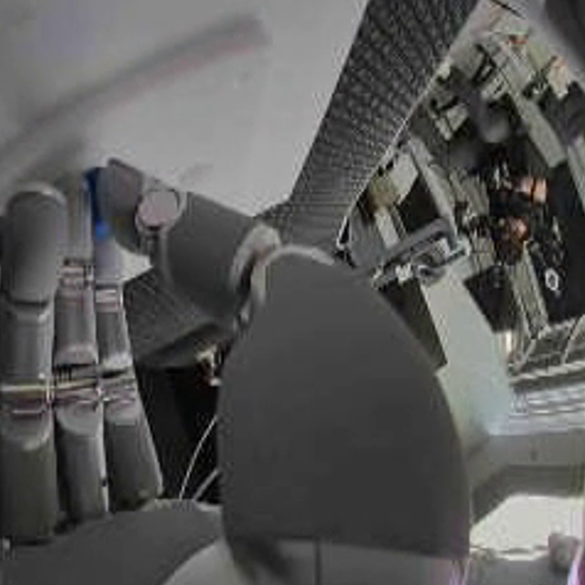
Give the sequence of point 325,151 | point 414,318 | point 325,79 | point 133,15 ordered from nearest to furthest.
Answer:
point 133,15 < point 325,79 < point 325,151 < point 414,318

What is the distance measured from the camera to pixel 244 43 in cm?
10.5

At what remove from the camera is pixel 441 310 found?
11.901 ft

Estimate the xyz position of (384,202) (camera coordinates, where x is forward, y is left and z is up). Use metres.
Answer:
(1.455, -0.408, 0.303)

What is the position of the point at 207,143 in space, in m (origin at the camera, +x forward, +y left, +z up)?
(0.142, 0.035, 0.054)

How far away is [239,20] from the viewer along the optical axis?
9.5 centimetres

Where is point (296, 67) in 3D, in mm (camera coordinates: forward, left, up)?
(134, -6, 76)

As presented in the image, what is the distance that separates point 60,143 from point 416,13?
0.170 meters

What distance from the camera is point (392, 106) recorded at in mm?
234

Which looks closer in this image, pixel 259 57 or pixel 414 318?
pixel 259 57

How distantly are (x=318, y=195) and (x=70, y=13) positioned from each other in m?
0.271

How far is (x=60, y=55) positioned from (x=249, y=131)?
99 millimetres

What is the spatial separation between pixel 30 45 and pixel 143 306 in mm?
283

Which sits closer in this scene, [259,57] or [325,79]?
[259,57]

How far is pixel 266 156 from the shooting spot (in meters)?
0.187

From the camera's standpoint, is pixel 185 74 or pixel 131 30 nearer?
pixel 131 30

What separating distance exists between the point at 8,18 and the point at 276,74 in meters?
0.102

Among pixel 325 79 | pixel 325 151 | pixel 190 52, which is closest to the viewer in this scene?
pixel 190 52

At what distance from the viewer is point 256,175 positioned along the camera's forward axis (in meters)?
0.204

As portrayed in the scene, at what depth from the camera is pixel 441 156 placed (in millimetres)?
2403

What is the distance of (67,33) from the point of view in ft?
0.201

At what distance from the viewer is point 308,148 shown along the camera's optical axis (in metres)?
0.213

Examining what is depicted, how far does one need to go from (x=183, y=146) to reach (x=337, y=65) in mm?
81
